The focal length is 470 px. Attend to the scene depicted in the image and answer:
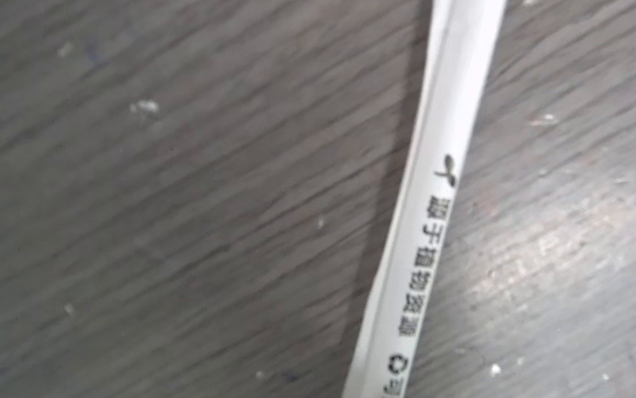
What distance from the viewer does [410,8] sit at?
0.248 ft

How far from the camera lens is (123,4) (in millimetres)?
78

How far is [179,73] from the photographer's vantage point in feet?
0.263

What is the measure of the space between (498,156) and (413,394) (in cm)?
4.8

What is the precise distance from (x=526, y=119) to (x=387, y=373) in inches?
2.01

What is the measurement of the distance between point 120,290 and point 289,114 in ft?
0.142

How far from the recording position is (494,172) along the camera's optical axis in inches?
3.24

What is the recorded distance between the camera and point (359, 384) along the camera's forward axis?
0.304ft

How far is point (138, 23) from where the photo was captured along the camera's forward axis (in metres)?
0.078

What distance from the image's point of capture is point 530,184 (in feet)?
0.271

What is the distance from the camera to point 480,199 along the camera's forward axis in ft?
0.275

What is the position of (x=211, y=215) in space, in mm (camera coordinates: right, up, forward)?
(-18, -3, 86)

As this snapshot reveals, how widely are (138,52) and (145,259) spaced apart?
3.4 cm

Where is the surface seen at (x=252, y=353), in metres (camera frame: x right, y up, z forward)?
(-0.012, -0.027, 0.093)

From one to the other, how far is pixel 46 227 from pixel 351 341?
5.7 cm

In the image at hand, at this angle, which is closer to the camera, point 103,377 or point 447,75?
point 447,75

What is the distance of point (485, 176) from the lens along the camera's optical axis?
0.082 metres

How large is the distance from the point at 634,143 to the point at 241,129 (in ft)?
0.230

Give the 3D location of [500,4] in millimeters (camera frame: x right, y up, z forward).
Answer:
(29, 29, 72)
